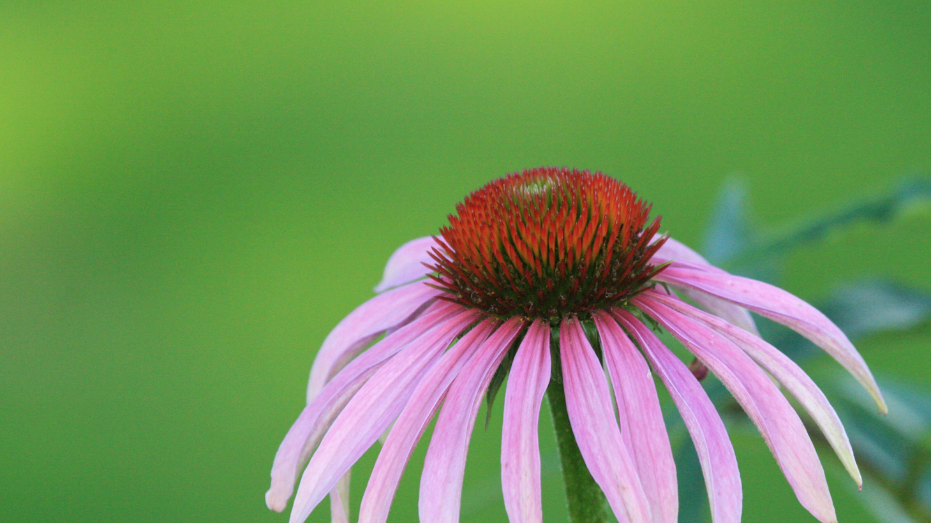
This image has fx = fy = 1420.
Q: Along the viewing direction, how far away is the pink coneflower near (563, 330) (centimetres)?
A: 20.3
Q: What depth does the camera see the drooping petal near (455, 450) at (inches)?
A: 7.4
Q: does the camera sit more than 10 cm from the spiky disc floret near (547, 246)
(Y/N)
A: Y
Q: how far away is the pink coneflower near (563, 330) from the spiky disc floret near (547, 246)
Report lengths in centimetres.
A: 1.4
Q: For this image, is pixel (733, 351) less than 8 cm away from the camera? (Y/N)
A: N
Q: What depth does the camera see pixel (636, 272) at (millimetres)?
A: 212
